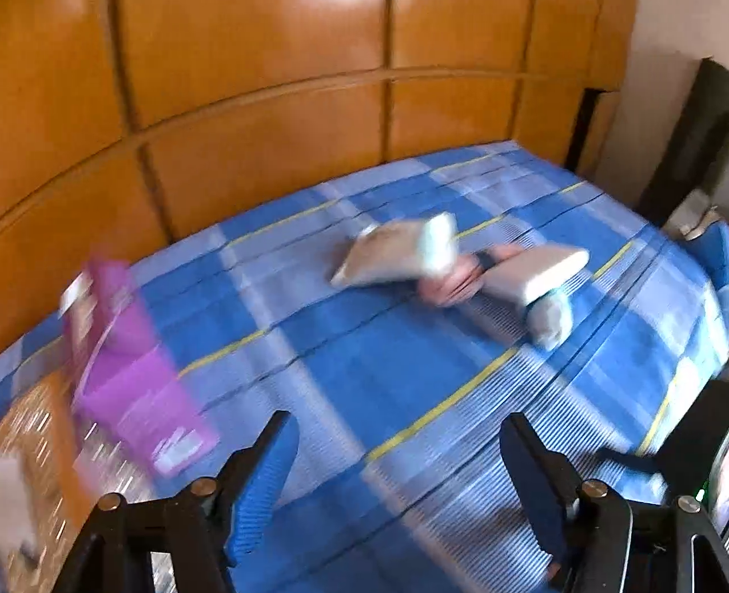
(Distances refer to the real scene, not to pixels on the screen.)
Between point column 152, row 406 and point column 529, row 439, the distance is 0.198 m.
The distance between the lens and point column 407, row 175 is 0.547 m.
Between point column 529, row 439 and point column 152, row 406, the one lying at greater depth is point column 152, row 406.
Straight-line distance, point column 325, row 136 to point column 407, row 175: 0.146 m.
From where the picture was taken, point column 325, row 136 is about 0.507 m away.
As for point column 203, row 459 and point column 475, row 159, the farther away is point column 475, row 159.
The z-distance from the camera to point column 524, row 180 is 0.554 m.
From point column 203, row 459 to point column 524, row 180 it is 0.616 m.
